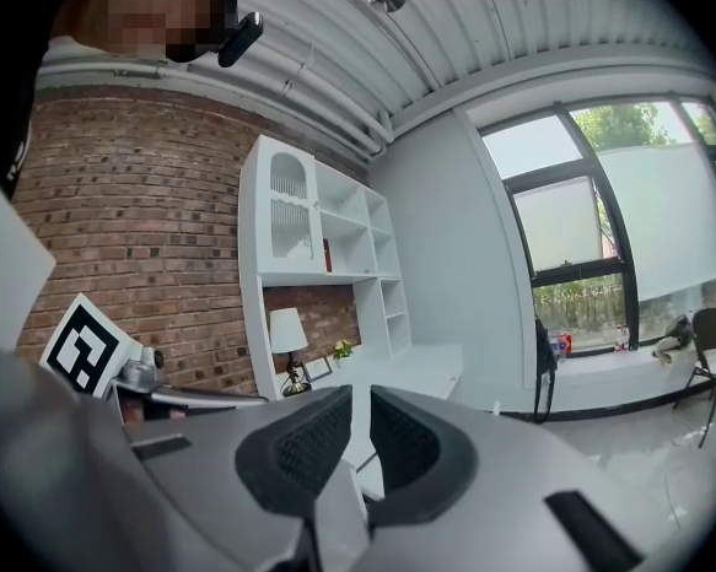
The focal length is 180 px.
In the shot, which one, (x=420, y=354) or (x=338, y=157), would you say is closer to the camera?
(x=420, y=354)

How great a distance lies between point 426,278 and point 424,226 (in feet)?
1.51

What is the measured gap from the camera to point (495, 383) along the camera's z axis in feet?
3.81

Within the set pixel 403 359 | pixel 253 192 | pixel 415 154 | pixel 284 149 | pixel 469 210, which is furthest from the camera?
pixel 415 154

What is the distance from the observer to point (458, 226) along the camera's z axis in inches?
54.00

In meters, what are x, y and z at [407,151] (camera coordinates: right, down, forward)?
(0.500, -1.385, 1.645)

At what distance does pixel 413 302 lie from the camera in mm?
1626

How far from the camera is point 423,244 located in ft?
5.14

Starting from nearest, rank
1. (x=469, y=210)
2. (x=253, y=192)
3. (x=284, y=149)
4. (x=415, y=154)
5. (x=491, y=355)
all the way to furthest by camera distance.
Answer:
1. (x=253, y=192)
2. (x=284, y=149)
3. (x=491, y=355)
4. (x=469, y=210)
5. (x=415, y=154)

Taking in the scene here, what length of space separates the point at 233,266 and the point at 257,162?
1.658 feet

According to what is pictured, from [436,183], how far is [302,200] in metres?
1.28

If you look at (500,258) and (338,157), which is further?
(338,157)

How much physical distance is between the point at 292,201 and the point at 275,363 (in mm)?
794

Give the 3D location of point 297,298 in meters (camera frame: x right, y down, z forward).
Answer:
(-0.357, 0.075, 1.068)

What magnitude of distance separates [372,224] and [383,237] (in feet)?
0.59

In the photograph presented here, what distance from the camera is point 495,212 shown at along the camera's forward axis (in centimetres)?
118.6

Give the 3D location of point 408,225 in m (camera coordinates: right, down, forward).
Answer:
(0.467, -0.568, 1.657)

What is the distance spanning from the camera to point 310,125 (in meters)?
1.41

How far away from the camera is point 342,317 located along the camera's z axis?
4.245ft

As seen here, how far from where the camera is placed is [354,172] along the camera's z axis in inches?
70.67

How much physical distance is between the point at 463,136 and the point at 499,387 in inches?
85.13

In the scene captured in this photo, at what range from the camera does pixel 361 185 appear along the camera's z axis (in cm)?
123.7

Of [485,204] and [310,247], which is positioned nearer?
[310,247]
